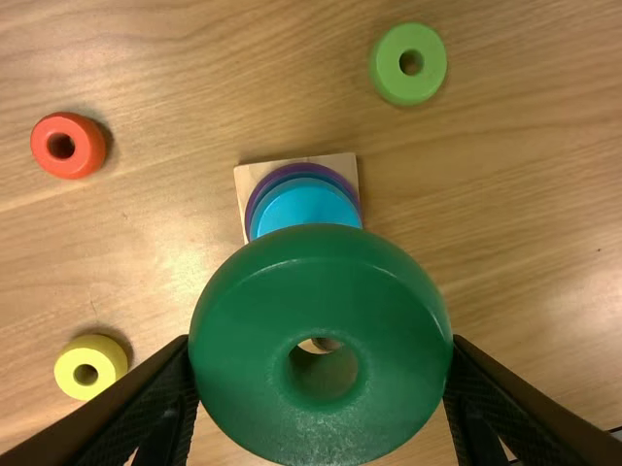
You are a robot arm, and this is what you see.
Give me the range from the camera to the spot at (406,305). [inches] 2.8 inches
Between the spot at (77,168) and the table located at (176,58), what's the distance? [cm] 9.8 centimeters
